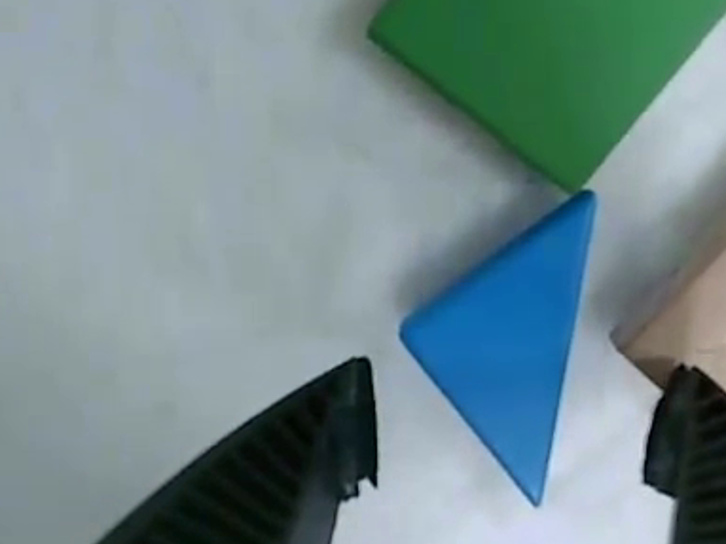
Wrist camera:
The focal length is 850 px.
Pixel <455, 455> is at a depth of 138 mm.
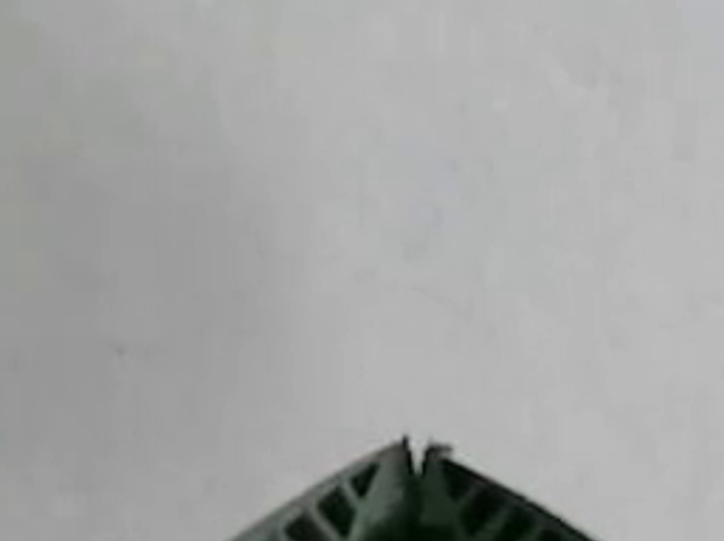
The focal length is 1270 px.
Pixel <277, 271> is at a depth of 187 mm.
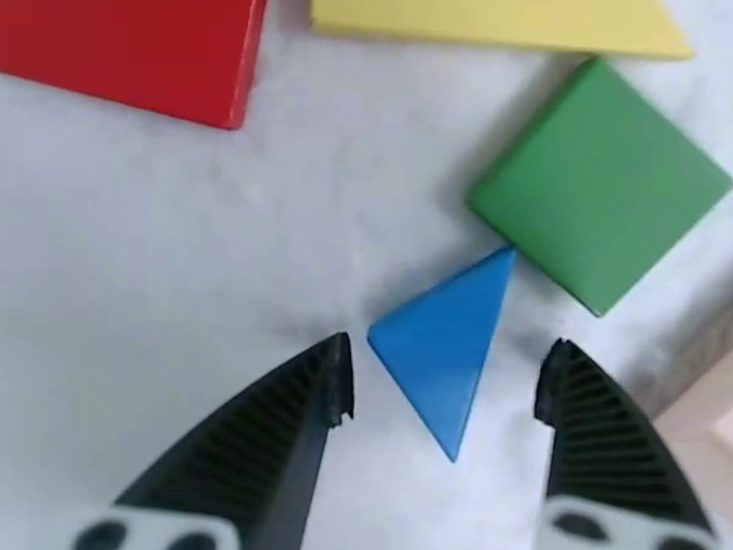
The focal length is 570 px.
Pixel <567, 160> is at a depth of 116 mm.
